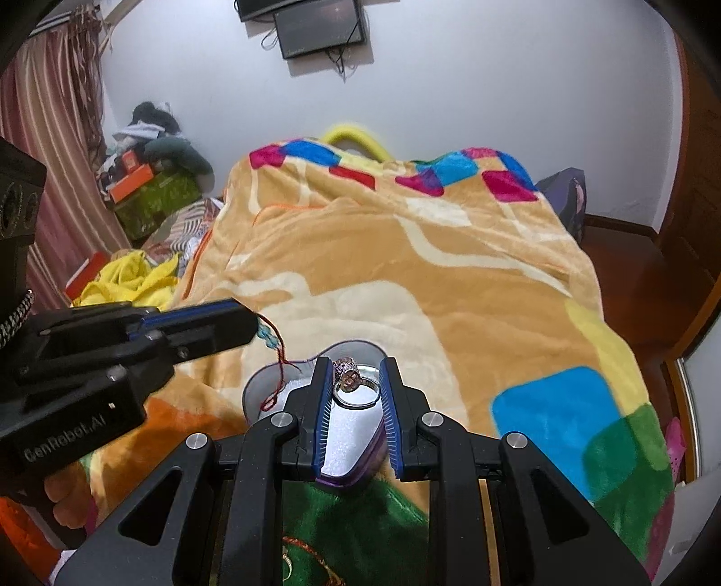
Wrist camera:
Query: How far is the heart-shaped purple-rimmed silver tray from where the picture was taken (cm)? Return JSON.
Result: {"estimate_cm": 14.6}
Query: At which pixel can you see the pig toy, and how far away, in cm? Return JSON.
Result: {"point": null, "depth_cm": null}
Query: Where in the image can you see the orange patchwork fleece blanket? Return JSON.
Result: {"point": [405, 280]}
